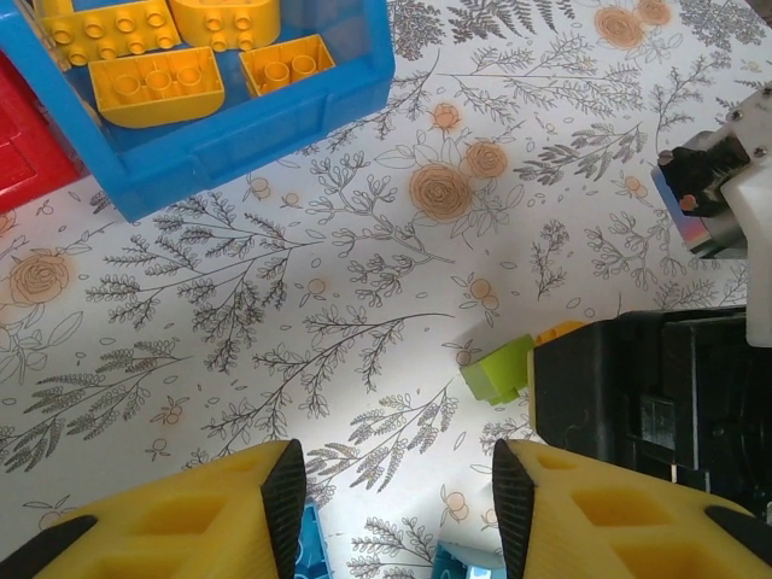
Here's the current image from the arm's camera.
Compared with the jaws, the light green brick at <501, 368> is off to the right.
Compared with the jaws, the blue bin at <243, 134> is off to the left.
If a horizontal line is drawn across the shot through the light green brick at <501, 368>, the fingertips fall below it.
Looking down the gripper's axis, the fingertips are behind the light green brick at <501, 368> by 12 cm.
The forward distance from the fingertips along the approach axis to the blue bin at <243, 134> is 16 cm.
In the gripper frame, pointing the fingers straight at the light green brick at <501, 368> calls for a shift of 5 cm right and 6 cm down.
